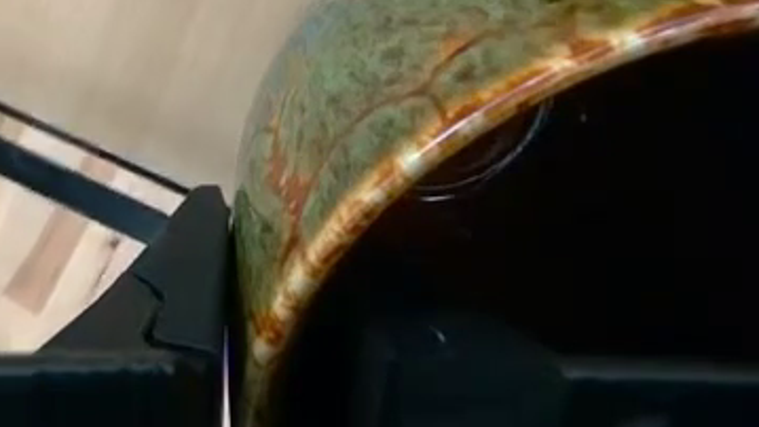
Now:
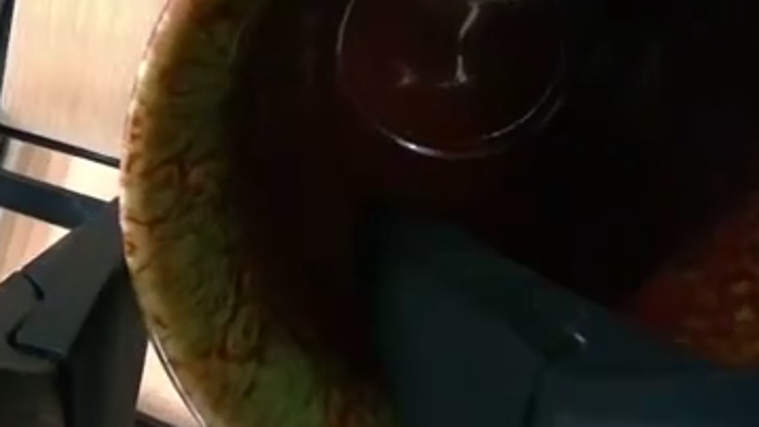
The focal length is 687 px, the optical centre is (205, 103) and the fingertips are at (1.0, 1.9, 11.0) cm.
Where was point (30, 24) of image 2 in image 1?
out of view
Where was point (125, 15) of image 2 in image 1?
[83, 10]
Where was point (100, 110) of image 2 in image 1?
[49, 87]
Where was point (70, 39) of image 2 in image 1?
[31, 21]
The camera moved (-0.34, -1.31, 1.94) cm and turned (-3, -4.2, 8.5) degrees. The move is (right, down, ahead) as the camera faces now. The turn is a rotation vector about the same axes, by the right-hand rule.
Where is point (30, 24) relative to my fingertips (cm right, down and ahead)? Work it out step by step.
In image 1: out of view, so can't triangulate
Depth by eye ≈ 19.9 cm
Right of the camera = (x - centre x) · depth / focal length = (30 - 205) · 19.9 / 687 = -5.1 cm
Down from the camera = (y - centre y) · depth / focal length = (24 - 103) · 19.9 / 687 = -2.3 cm
From the fingertips = (right, down, depth) - fingertips = (-5.1, -2.3, 19.9) - (1.0, 1.9, 11.0) = (-6.1, -4.2, 8.9) cm
Would the fingertips close on that exact spot? no
